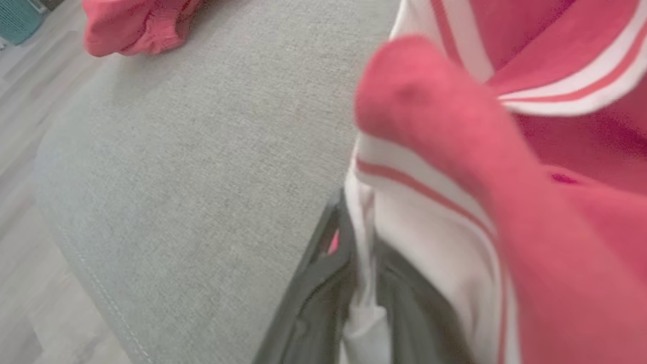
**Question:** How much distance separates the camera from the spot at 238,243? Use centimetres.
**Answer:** 23.0 centimetres

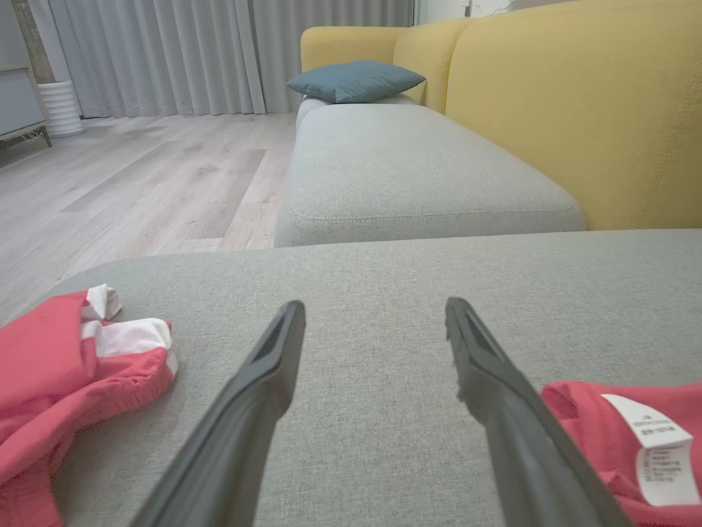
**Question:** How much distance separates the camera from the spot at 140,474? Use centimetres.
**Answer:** 19.2 centimetres

